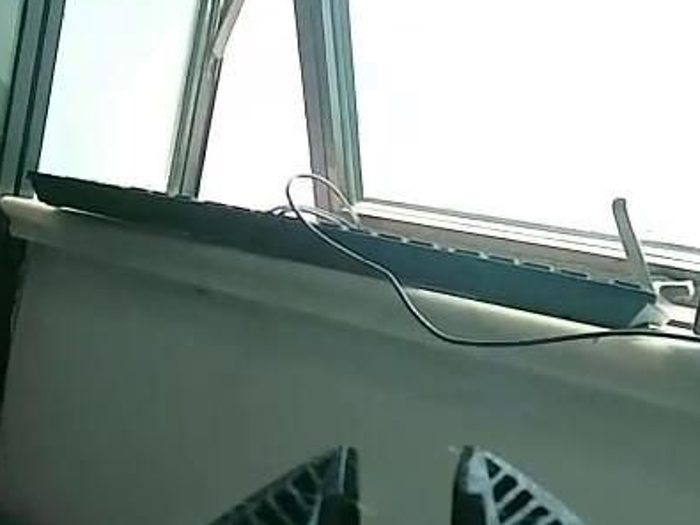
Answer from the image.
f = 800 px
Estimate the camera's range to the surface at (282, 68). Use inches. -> It's about 37.1 in away.
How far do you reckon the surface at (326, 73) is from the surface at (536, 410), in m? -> About 0.601 m.
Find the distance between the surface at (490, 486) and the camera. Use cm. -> 11.1 cm from the camera.
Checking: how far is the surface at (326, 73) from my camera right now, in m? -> Estimated at 0.945 m.
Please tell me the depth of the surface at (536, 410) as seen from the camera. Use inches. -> The depth is 17.3 in.
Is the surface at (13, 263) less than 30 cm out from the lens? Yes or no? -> No.
